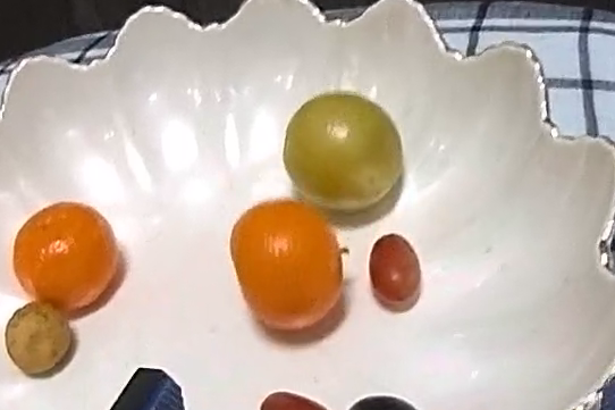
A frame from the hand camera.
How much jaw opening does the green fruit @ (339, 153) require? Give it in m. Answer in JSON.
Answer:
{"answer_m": 0.046}
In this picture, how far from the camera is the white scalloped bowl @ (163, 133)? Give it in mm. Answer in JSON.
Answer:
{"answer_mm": 312}
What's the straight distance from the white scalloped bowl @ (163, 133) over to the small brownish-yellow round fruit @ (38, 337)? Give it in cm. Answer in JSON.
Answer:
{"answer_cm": 11.6}
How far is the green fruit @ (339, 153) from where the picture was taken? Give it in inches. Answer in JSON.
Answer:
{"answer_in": 10.3}
